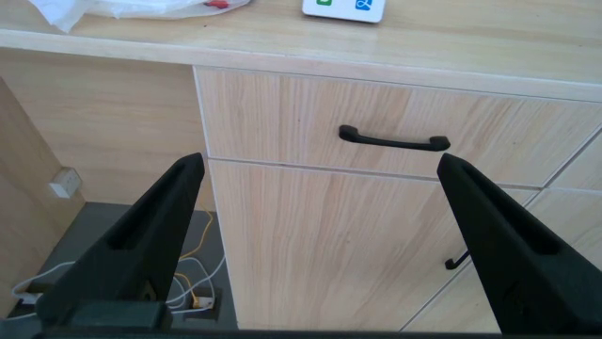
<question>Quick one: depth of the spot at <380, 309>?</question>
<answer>27.0 inches</answer>
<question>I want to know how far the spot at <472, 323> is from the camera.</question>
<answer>28.3 inches</answer>
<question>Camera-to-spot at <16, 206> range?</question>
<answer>39.7 inches</answer>
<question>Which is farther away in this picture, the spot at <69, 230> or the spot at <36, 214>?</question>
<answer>The spot at <69, 230></answer>
